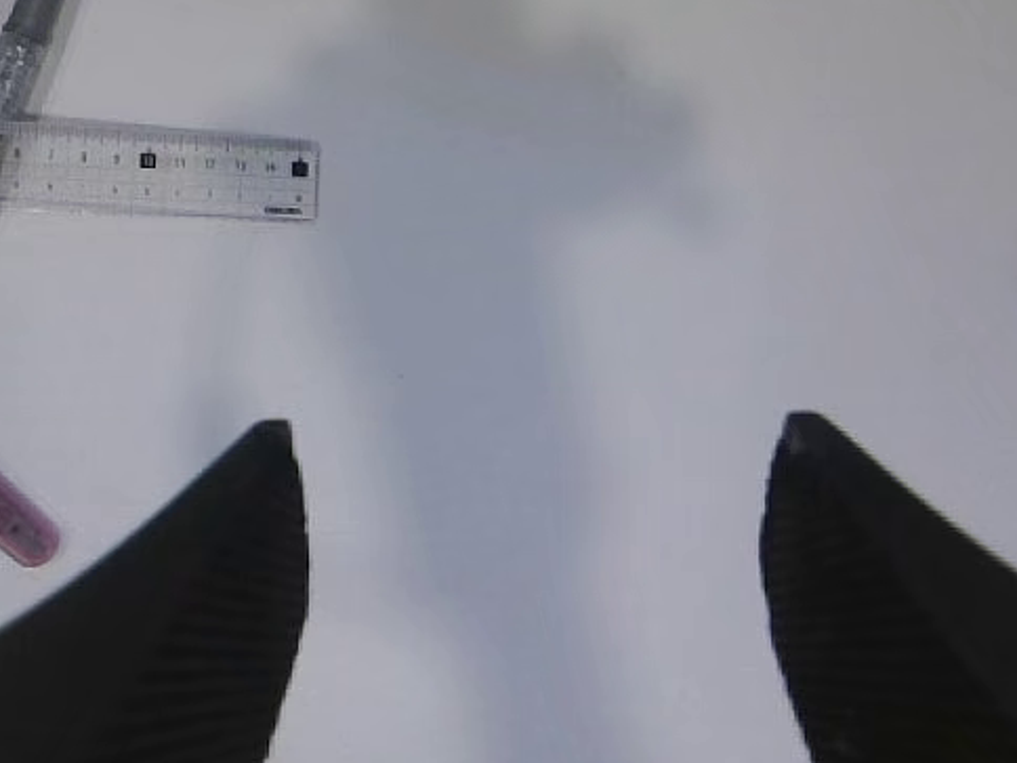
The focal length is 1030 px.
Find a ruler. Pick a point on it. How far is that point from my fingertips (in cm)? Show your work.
Where the fingertips would meet: at (532, 446), depth ≈ 12.1 cm
Ruler: at (26, 162), depth ≈ 34.8 cm
Forward = object depth - fingertip depth = 34.8 - 12.1 = 22.7 cm
Right of the fingertips ≈ -17.2 cm
Down from the fingertips ≈ -4.8 cm
Straight-line distance = √(forward² + right² + down²) = √(22.7² + (-17.2)² + (-4.8)²) = 28.9 cm
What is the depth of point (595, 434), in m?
0.381
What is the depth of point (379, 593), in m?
0.361
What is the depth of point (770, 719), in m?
0.381
